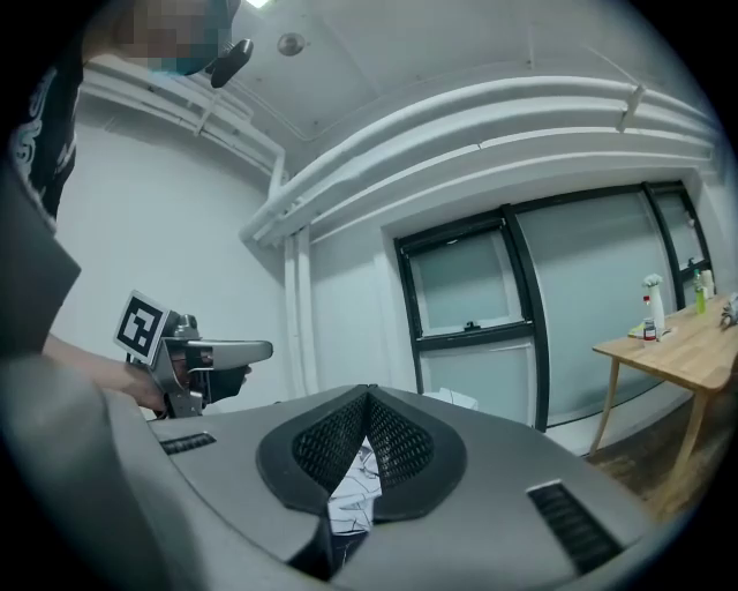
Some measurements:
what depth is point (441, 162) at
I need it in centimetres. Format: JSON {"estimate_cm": 90.1}
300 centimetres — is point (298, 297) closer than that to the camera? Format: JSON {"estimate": true}
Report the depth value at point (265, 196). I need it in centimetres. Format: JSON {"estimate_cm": 163.1}
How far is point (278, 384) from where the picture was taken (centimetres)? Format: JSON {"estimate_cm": 134.5}
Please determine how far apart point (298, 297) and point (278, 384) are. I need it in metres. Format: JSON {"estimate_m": 0.815}
